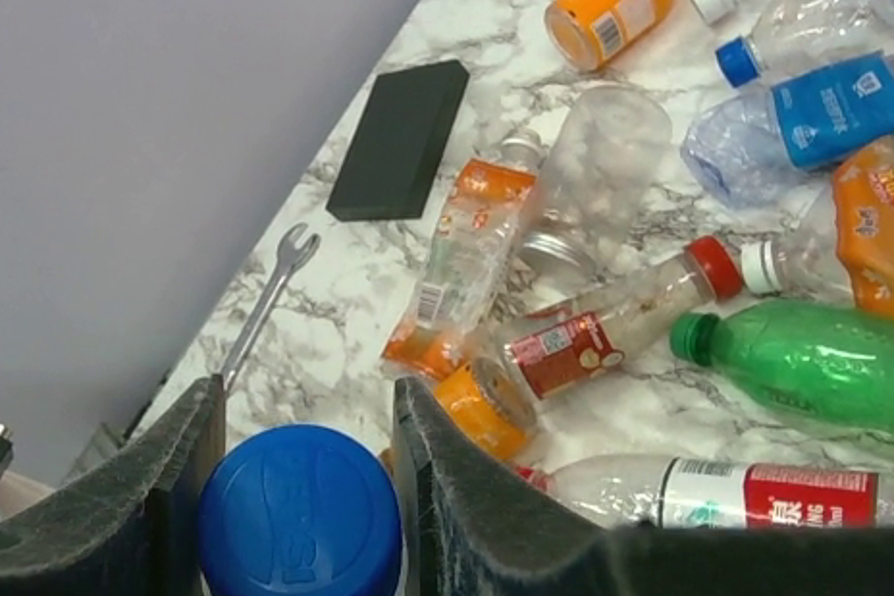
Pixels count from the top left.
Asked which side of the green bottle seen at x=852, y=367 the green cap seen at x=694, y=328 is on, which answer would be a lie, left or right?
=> right
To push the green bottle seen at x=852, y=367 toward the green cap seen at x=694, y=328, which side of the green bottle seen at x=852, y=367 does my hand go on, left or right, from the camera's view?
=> right
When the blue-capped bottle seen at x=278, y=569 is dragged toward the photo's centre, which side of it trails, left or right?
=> left
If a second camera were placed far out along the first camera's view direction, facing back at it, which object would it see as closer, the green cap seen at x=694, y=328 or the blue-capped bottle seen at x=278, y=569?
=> the green cap
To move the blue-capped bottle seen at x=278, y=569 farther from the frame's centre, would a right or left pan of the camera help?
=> right
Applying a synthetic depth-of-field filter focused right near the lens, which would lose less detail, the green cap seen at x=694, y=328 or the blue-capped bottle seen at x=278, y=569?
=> the blue-capped bottle
